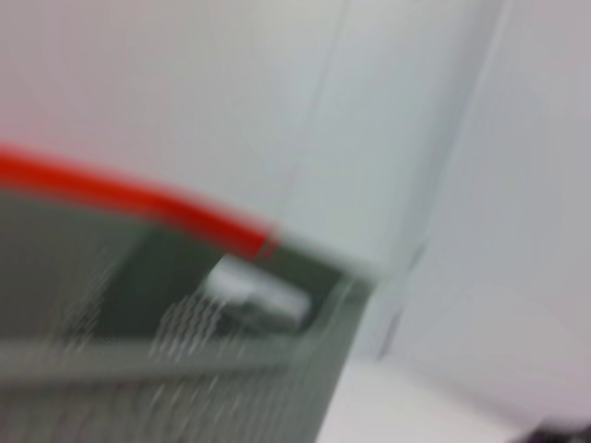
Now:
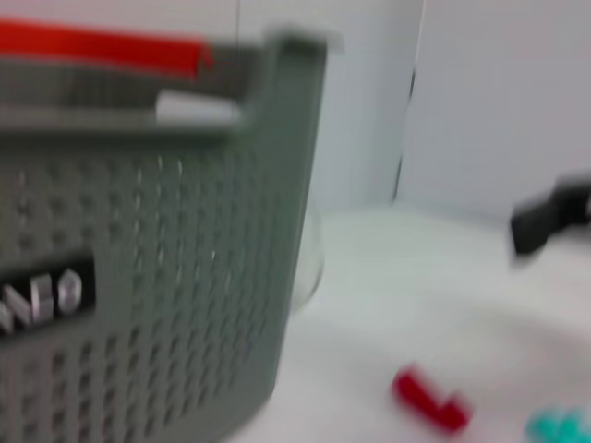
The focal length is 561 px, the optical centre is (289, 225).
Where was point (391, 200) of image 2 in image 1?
[382, 355]
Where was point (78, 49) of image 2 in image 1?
[157, 212]
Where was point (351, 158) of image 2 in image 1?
hidden
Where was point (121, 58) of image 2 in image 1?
[192, 228]
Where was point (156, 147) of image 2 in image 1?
[246, 373]
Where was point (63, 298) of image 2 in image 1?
out of view
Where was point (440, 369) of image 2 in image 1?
out of view
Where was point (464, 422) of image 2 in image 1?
out of view
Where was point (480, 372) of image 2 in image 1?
out of view
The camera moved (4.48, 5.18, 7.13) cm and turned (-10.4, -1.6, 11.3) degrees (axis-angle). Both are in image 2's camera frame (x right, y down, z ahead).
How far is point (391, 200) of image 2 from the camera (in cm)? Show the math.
Same point in image 1: (382, 355)
Lens distortion: small
Without the rotation = (382, 355) rotated by (10.4, 1.6, -11.3) degrees = (409, 230)
Shift in y = 230 − 200 = 30 px
Pixels from centre = 230 − 225 = 5 px
Depth = (focal length × move down − pixels from centre × move ahead) ÷ shift = (561 × 5.18 − 5 × 7.13) ÷ 30 = (2905.98 − 35.65) ÷ 30 = 2870.33 ÷ 30 = 95.7 cm
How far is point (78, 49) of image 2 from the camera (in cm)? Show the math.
Same point in image 1: (157, 212)
Lens distortion: small
Without the rotation = (157, 212) rotated by (10.4, 1.6, -11.3) degrees = (161, 135)
Shift in y = 135 − 49 = 86 px
Pixels from centre = 135 − 225 = -90 px
Depth = (focal length × move down − pixels from centre × move ahead) ÷ shift = (561 × 5.18 − (-90) × 7.13) ÷ 86 = (2905.98 − (-641.7)) ÷ 86 = 3547.68 ÷ 86 = 41.3 cm
